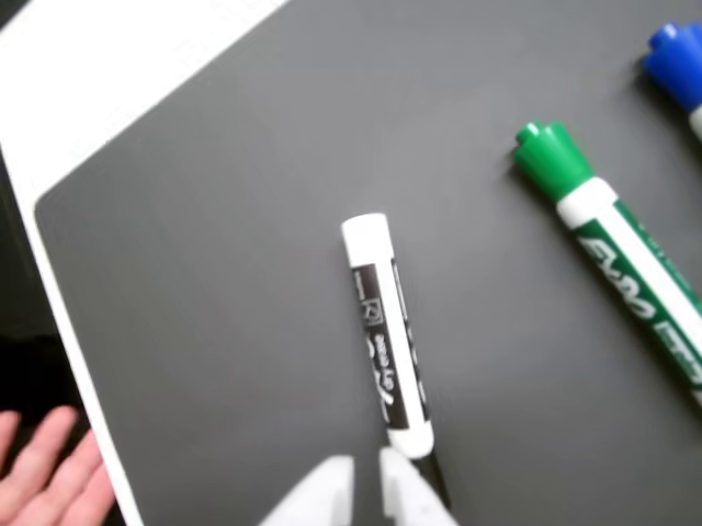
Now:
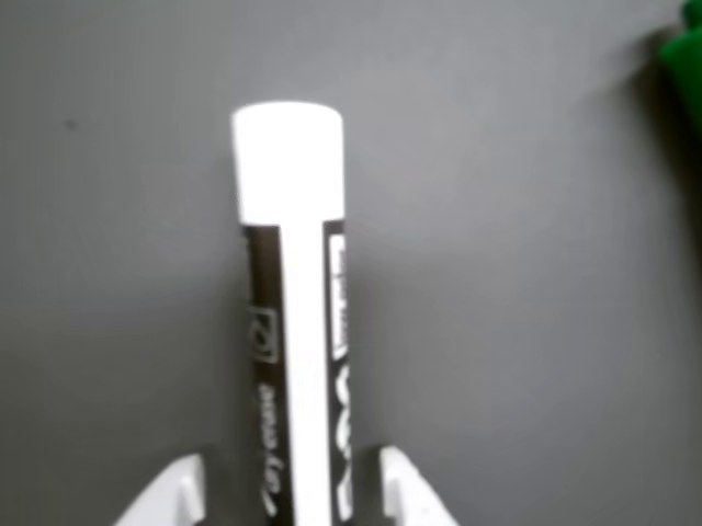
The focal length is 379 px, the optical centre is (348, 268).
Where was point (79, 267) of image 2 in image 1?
[259, 302]
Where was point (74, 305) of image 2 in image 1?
[257, 322]
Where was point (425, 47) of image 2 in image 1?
[411, 165]
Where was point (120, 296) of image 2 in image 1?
[280, 313]
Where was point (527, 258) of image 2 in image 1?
[485, 255]
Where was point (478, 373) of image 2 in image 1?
[474, 323]
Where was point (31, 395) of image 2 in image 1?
[237, 377]
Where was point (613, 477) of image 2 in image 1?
[574, 376]
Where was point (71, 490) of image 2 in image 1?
[260, 432]
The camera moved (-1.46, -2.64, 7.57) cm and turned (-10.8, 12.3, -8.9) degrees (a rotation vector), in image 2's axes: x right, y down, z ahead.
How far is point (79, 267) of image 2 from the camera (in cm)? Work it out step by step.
In image 1: (259, 302)
Lens distortion: small
Corrected for the turn = (259, 302) rotated by (10.8, -12.3, 8.9) degrees = (168, 208)
Shift in x = 168 - 79 = 89 px
Pixels from centre = 168 - 348 = -180 px
Depth = (focal length * move right - pixels from centre * move ahead) / shift = (379 * (-1.46) - (-180) * 7.57) / 89 = (-553.34 - (-1362.6)) / 89 = 809.26 / 89 = 9.1 cm
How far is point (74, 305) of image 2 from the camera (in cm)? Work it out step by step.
In image 1: (257, 322)
Lens distortion: small
Corrected for the turn = (257, 322) rotated by (10.8, -12.3, 8.9) degrees = (163, 229)
Shift in x = 163 - 74 = 89 px
Pixels from centre = 163 - 348 = -185 px
Depth = (focal length * move right - pixels from centre * move ahead) / shift = (379 * (-1.46) - (-185) * 7.57) / 89 = (-553.34 - (-1400.45)) / 89 = 847.11 / 89 = 9.5 cm
